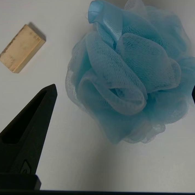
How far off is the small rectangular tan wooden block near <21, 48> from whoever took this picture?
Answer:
It's roughly 23.6 centimeters from the lens.
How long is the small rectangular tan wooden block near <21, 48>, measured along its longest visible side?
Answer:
6.8 centimeters.
